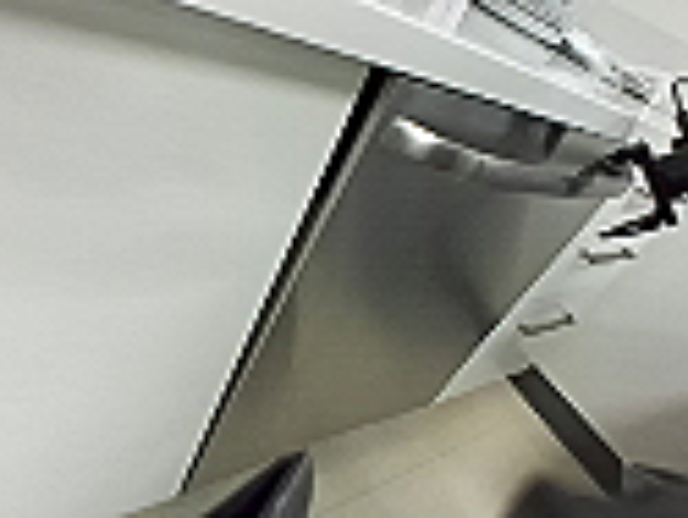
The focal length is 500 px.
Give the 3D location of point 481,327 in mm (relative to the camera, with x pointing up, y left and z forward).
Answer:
(-142, -284, 1012)

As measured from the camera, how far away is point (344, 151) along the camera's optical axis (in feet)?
1.557

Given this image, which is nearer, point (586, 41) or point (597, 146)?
point (597, 146)

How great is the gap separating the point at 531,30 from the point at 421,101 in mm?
814

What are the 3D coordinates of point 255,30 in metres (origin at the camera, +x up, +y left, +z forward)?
(0.159, 0.061, 0.353)

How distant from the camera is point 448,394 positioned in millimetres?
1224

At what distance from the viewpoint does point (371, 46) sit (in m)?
0.379

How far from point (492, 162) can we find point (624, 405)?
3.663 feet

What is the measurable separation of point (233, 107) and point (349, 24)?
107mm

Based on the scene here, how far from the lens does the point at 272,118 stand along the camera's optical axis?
1.355ft

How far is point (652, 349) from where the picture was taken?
1.252 meters

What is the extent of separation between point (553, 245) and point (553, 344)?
65.4 cm

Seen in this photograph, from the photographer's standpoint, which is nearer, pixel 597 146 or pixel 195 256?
pixel 195 256

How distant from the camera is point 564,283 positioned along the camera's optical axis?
1.100 metres

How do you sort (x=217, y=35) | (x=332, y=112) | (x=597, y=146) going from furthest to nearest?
(x=597, y=146) → (x=332, y=112) → (x=217, y=35)

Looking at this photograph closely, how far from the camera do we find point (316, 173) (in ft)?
1.564

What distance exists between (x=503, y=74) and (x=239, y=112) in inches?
10.14

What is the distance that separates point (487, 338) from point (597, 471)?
0.651m

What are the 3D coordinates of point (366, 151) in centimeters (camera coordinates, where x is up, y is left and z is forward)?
(10.2, -2.1, 47.2)

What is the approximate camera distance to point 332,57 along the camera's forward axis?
398 millimetres

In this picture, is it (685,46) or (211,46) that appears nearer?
(211,46)

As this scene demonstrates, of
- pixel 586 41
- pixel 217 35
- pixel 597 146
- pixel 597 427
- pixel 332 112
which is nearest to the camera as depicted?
pixel 217 35

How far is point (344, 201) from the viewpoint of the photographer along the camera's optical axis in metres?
0.509
